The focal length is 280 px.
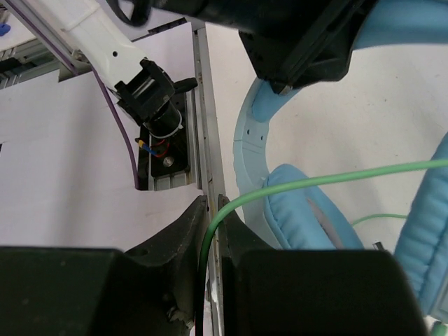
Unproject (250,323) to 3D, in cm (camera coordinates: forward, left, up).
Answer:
(2.9, -0.3, -1.6)

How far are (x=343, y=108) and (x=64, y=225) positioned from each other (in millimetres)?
518

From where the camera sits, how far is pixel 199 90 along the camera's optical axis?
1.789 ft

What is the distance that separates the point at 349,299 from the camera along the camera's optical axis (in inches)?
1.20

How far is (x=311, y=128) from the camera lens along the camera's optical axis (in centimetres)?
42.8

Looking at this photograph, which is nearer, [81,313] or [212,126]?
[81,313]

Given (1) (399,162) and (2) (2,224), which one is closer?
(1) (399,162)

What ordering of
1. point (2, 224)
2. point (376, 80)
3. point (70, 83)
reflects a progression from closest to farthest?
1. point (376, 80)
2. point (2, 224)
3. point (70, 83)

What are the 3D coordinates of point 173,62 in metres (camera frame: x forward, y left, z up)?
(0.594, 0.111, 0.238)

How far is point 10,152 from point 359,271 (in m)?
0.795

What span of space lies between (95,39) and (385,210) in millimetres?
418

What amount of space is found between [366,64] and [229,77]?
0.789 ft

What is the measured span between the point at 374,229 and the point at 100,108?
1.877 feet

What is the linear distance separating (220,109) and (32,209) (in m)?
0.418

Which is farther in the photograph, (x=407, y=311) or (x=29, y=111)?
(x=29, y=111)

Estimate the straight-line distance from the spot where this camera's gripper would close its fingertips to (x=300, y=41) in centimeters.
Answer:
10.2

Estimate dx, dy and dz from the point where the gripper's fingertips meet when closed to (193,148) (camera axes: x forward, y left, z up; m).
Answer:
(0.327, 0.047, 0.057)

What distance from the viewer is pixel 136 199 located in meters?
0.468

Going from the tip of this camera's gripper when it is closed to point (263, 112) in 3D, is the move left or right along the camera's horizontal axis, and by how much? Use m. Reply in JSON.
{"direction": "right", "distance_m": 0.037}

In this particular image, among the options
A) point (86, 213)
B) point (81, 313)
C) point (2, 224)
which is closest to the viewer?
point (81, 313)

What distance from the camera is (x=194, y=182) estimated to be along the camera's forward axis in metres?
0.449

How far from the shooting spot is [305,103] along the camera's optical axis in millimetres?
452

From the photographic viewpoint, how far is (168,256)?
70mm

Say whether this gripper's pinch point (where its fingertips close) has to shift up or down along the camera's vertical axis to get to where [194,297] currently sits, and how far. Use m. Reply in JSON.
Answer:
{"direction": "down", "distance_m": 0.027}

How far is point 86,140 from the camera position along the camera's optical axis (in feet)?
1.885

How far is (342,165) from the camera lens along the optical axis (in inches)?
15.28

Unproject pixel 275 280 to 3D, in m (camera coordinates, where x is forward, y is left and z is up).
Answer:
(0.032, -0.006, -0.013)
